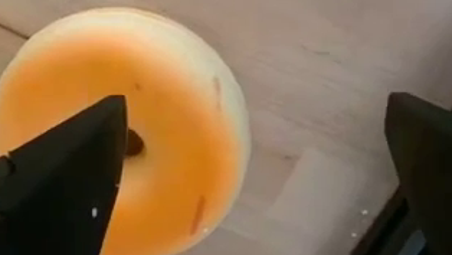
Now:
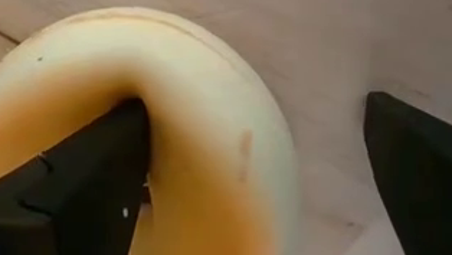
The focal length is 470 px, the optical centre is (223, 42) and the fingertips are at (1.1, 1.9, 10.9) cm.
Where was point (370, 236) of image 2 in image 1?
[302, 164]
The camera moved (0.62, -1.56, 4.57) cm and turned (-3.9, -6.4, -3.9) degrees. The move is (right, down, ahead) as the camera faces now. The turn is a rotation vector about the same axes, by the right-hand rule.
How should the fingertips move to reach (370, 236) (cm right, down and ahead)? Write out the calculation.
In image 1: (302, 164)
Lens distortion: small
Corrected for the turn = (302, 164) rotated by (3.9, 6.4, 3.9) degrees = (348, 140)
Shift in y = 140 - 236 = -96 px
Pixels from centre = 140 - 42 = 98 px
Depth = (focal length * move down - pixels from centre * move ahead) / shift = (470 * (-1.56) - 98 * 4.57) / (-96) = (-733.2 - 447.86) / (-96) = -1181.06 / (-96) = 12.3 cm
Right of the camera = (x - centre x) * depth / focal length = (370 - 223) * 12.3 / 470 = 3.8 cm
Down from the camera = (y - centre y) * depth / focal length = (236 - 42) * 12.3 / 470 = 5.1 cm
From the fingertips = (right, down, depth) - fingertips = (3.8, 5.1, 12.3) - (1.1, 1.9, 10.9) = (2.7, 3.2, 1.4) cm
Between the fingers? no
